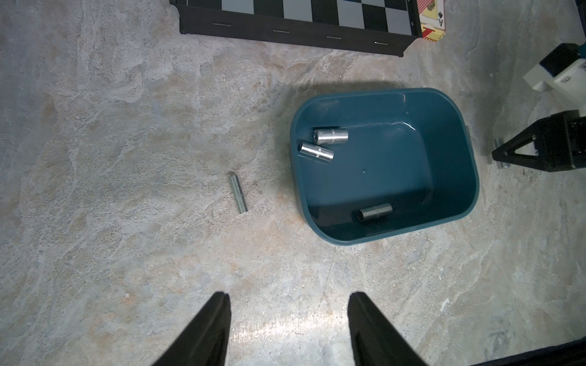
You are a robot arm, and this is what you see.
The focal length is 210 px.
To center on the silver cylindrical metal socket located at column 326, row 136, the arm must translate right.
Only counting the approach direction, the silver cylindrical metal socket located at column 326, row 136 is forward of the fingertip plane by 8.7 in.
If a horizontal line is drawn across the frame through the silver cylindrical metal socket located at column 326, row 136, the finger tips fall below it.
